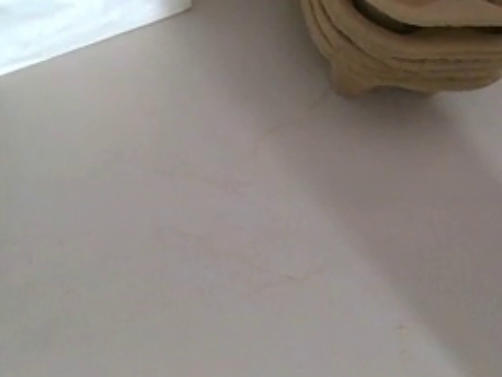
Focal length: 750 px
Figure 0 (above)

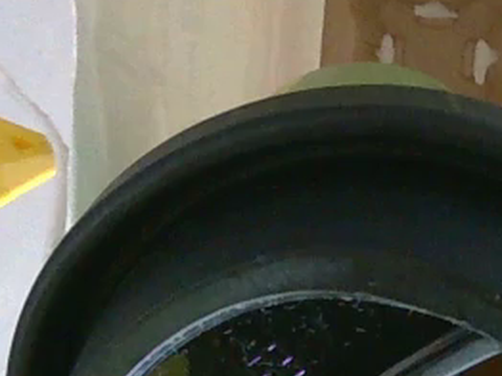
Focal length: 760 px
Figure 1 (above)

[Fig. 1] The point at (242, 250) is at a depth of 7.5 centimetres.
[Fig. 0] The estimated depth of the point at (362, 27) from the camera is 30.5 centimetres.
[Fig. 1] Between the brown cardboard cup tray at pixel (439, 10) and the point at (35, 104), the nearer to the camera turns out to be the brown cardboard cup tray at pixel (439, 10).
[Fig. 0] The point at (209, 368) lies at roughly 29.6 centimetres from the camera.
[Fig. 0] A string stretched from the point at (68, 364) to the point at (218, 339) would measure 5.8 centimetres.
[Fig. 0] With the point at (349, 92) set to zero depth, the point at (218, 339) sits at -6.1 centimetres.
